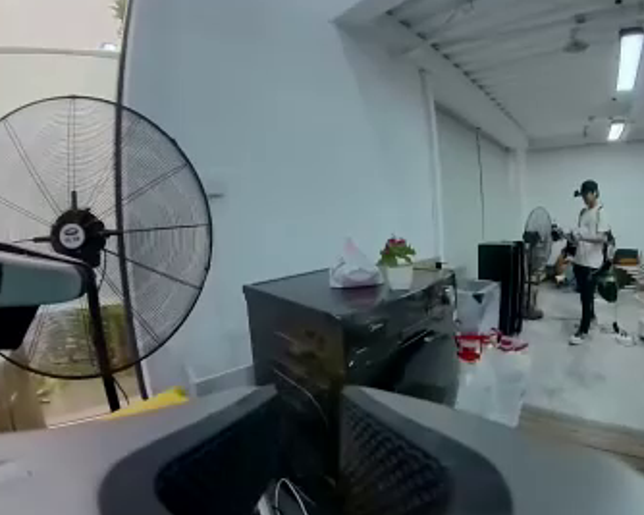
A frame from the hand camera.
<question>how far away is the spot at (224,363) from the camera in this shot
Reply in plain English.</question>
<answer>The spot at (224,363) sits about 1.23 meters away.</answer>
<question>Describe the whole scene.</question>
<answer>This is a bright indoor space with pale walls, with a large black fan on the left and a dark cabinet in the middle holding a small potted plant and a pack that looks like tissues. On the right, a person in a cap, light top and dark trousers stands in the background near another fan. The dark, textured jaws of a gripper fill the bottom of the view.</answer>
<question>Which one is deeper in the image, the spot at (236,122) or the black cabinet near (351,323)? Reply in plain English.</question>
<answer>The spot at (236,122), by depth.</answer>
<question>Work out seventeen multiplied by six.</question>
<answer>One hundred and two</answer>
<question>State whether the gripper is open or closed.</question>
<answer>The gripper looks open, with a gap between its two jaws.</answer>
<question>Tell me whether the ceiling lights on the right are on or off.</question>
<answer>The ceiling lights on the right are on.</answer>
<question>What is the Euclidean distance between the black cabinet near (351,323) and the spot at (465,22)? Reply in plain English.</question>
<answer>Roughly 2.58 meters in a straight line.</answer>
